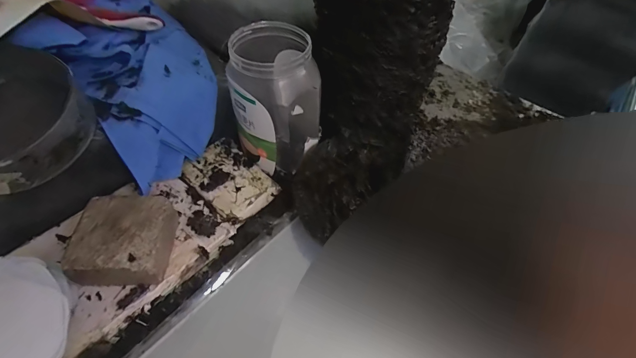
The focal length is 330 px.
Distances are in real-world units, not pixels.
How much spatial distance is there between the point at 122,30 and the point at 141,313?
16.75 inches

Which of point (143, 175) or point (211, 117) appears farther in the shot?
point (211, 117)

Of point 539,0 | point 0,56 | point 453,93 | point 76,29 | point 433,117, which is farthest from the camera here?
point 539,0

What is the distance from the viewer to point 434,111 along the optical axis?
0.719 meters

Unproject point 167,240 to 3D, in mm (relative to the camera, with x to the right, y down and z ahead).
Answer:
(-189, 78, 419)

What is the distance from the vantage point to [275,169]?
0.534 metres

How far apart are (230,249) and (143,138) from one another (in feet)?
0.637

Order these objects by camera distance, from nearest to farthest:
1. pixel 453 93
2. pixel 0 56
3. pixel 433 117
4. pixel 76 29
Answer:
pixel 0 56 → pixel 76 29 → pixel 433 117 → pixel 453 93

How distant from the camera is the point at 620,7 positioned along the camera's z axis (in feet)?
4.454

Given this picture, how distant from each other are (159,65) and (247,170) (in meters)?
0.201

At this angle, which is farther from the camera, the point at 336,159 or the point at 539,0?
the point at 539,0

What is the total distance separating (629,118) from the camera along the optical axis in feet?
1.803

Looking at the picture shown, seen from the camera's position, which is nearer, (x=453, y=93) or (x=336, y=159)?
(x=336, y=159)

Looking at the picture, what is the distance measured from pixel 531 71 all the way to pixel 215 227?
1.826 meters

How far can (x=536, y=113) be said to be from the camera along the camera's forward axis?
2.431ft

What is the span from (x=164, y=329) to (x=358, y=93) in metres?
0.408

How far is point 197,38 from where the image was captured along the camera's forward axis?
0.629 m

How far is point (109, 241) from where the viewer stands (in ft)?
1.274

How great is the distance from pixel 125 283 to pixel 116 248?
0.045 meters

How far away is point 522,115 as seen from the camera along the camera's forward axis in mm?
739

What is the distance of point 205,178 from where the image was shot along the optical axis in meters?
0.512

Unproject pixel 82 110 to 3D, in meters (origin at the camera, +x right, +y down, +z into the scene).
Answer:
(-0.294, -0.086, 0.415)

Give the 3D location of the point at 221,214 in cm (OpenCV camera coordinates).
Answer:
(-13.8, 5.2, 47.7)
